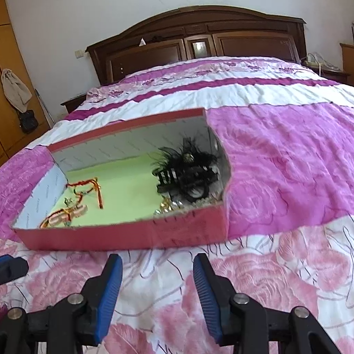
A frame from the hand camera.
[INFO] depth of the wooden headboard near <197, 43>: 1.55 meters
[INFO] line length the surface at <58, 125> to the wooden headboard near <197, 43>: 1.38 meters
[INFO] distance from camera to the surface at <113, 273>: 0.09 meters
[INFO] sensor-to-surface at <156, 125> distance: 0.29 meters
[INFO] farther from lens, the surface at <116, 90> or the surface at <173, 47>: The surface at <173, 47>
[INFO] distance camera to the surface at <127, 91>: 1.18 meters
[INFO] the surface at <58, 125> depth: 0.81 meters
